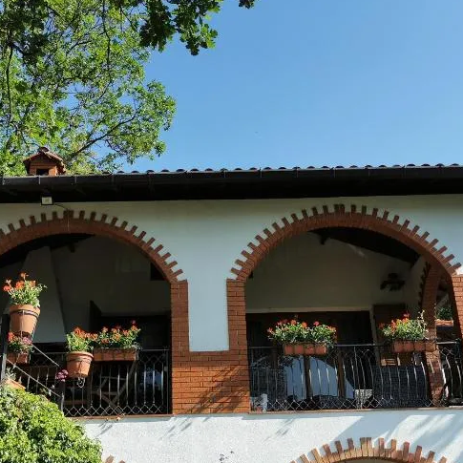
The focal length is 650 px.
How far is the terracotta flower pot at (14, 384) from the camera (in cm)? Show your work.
Endpoints: (3, 382), (25, 388)
Real span ~ 23.7 cm
Apparent span = sqrt((25 - 3)**2 + (388 - 382)**2) = 23 px
Distance = focal length * real span / apparent span = 650 * 23.7 / 23 = 669.8 cm
